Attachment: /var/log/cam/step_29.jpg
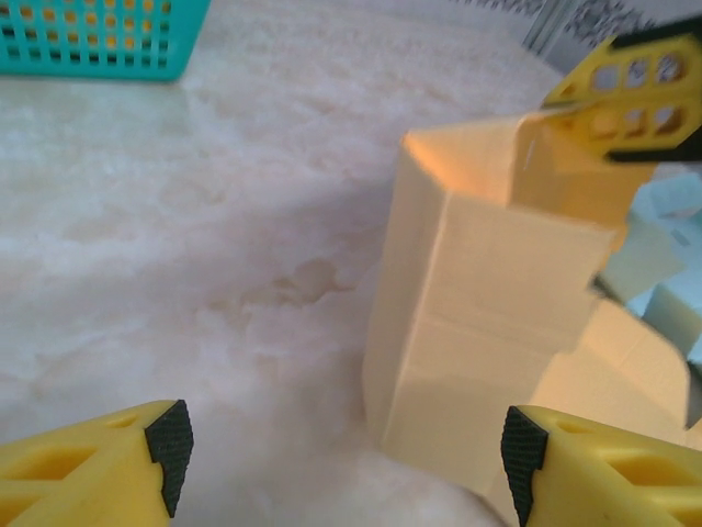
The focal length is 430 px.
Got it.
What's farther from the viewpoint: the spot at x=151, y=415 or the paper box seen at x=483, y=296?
It's the paper box seen at x=483, y=296.
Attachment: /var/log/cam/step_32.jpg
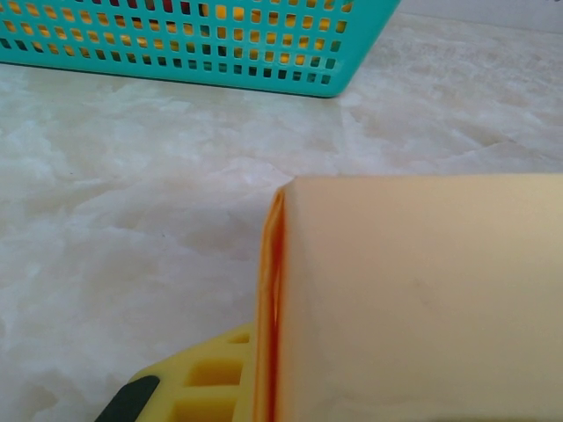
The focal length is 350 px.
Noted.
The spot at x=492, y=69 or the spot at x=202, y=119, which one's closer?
The spot at x=202, y=119.
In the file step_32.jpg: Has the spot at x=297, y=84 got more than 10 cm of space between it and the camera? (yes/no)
yes
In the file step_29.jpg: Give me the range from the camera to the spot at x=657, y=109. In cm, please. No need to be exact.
Somewhere near 17 cm.
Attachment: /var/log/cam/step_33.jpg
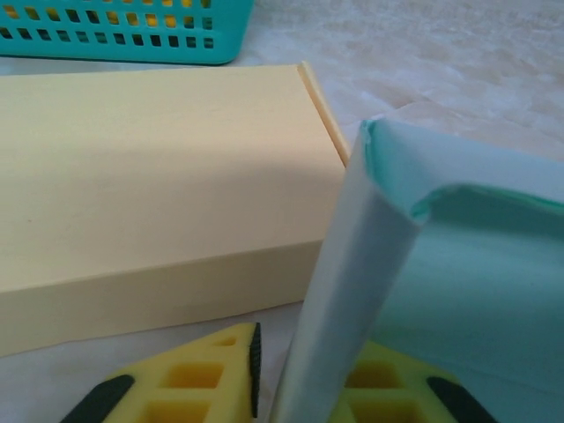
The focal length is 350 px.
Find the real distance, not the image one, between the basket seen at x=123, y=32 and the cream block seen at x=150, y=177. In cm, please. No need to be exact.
That's roughly 14 cm.
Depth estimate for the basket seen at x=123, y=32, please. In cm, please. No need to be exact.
I'd say 20 cm.
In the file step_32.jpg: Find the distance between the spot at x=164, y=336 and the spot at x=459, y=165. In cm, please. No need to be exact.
~21 cm
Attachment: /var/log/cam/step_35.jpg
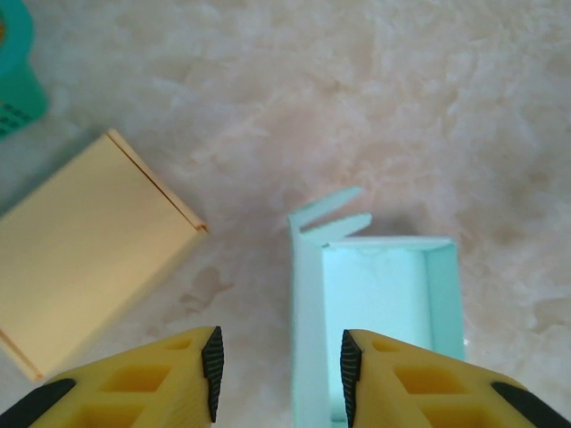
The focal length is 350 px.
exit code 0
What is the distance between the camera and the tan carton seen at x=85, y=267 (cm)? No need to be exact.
Depth: 24 cm.
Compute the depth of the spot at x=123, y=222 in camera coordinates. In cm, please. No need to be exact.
Roughly 25 cm from the viewpoint.
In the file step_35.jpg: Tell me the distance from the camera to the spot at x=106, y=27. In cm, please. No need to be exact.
Maybe 32 cm.
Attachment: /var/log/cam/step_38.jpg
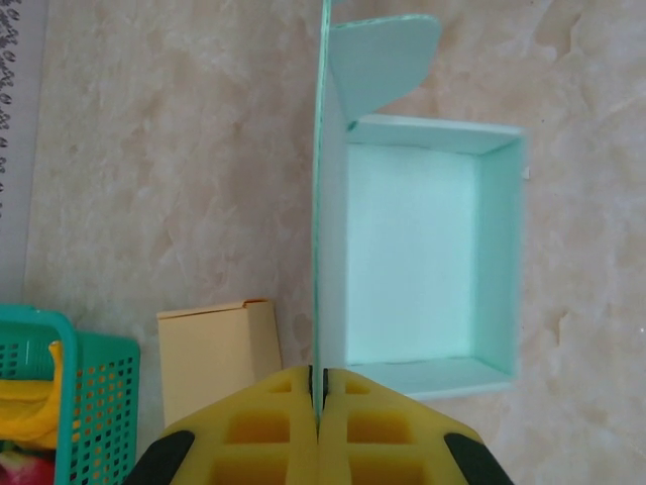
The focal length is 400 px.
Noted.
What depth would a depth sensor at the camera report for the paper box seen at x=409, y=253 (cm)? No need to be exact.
Estimated at 25 cm.
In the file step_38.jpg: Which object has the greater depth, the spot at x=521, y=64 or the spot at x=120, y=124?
Farther: the spot at x=120, y=124
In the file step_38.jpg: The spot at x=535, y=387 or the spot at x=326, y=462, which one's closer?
The spot at x=326, y=462 is nearer.
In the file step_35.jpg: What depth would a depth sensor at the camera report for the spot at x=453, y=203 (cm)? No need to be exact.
Around 32 cm.
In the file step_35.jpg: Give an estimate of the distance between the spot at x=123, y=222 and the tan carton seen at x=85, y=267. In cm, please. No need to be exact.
Roughly 4 cm.
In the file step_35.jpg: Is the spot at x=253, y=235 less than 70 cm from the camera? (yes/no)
yes
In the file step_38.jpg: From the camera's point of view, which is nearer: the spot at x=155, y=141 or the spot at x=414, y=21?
The spot at x=414, y=21, by the look of it.
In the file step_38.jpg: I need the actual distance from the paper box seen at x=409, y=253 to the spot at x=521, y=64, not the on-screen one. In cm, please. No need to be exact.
I'd say 18 cm.
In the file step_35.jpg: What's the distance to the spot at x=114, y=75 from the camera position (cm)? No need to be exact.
Somewhere near 31 cm.
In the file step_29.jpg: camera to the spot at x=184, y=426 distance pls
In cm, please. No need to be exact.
About 9 cm from the camera.
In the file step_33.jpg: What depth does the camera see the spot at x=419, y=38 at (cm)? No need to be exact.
29 cm, roughly.
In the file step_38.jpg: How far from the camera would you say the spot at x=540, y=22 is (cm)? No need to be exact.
Roughly 30 cm from the viewpoint.
